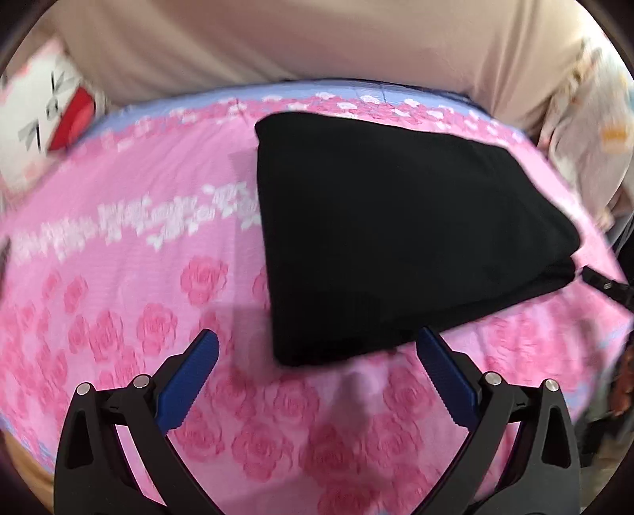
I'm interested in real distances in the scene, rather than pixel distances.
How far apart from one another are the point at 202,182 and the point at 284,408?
8.46 inches

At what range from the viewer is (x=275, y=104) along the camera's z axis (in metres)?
0.36

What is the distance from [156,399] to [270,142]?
0.673 feet

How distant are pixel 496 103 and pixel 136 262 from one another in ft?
2.62

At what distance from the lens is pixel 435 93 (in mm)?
463

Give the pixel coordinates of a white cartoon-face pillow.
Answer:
[48,115]

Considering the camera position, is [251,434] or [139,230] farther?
[139,230]

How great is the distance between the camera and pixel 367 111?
1.202 ft

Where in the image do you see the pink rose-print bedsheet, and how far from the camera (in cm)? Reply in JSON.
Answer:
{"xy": [119, 277], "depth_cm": 15.0}

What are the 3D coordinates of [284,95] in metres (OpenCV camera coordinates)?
(-0.060, -0.312, 0.393)

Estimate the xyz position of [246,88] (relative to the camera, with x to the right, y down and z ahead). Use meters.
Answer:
(-0.151, -0.368, 0.422)

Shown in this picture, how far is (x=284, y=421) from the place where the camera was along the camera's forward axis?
4.23 inches

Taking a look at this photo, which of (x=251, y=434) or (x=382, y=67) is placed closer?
(x=251, y=434)

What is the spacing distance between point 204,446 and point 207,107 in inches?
19.27

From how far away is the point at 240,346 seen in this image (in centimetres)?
13.2

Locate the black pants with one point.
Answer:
(396, 222)

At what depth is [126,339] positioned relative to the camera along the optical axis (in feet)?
0.41

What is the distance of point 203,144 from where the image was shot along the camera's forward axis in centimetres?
27.1

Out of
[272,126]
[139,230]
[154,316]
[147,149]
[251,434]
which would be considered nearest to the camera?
[251,434]

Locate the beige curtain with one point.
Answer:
(317, 40)

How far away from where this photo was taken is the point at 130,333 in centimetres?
12.6
